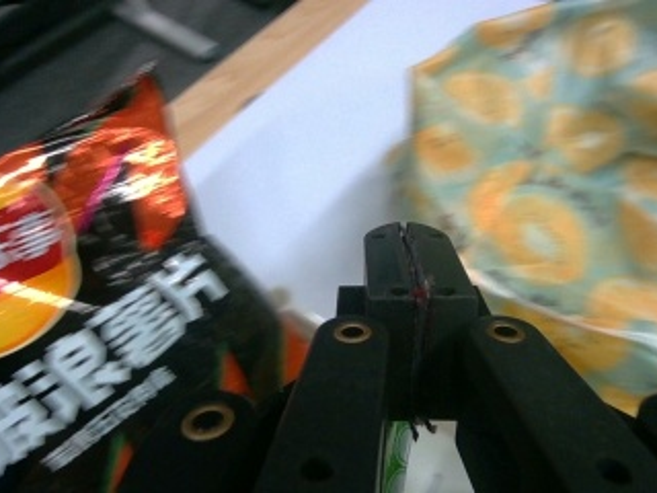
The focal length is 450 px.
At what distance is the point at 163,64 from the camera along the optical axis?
1.48 metres

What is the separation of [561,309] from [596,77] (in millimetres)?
157

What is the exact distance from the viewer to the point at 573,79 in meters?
0.25

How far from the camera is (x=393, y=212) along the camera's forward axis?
12.11 inches

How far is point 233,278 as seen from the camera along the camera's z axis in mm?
180

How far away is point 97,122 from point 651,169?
1.081 ft

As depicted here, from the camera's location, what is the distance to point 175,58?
1.49m

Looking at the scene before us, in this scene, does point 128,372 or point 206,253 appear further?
point 206,253

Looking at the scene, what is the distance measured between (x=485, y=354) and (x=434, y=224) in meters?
0.14

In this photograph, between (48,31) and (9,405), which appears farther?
(48,31)

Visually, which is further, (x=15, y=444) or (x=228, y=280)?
(x=228, y=280)

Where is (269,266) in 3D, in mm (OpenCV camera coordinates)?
(-38, 13, 298)

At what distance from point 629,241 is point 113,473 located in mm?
223

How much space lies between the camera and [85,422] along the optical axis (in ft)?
0.48

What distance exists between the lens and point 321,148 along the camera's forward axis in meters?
0.35

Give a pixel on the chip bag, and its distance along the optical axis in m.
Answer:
(58, 339), 0.144 m

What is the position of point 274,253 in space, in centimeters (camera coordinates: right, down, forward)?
(-3.6, 0.5, 30.2)

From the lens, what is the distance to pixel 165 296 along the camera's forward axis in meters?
0.16
